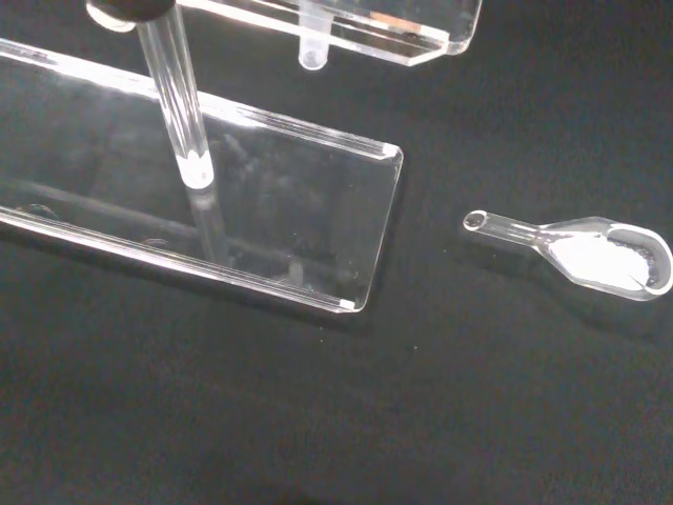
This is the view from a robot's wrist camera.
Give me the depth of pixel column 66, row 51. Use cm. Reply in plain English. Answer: 35.5 centimetres, roughly.
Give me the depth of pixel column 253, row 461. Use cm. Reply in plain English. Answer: 28.6 centimetres, roughly.
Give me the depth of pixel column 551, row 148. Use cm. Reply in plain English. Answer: 36.2 centimetres, roughly.
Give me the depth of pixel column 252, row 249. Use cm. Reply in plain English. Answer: 32.2 centimetres, roughly.
